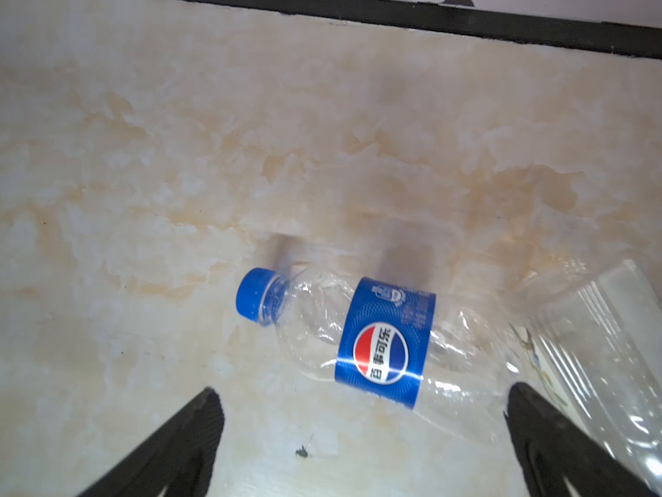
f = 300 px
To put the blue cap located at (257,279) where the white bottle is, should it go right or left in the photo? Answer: right
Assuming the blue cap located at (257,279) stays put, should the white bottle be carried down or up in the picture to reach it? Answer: up
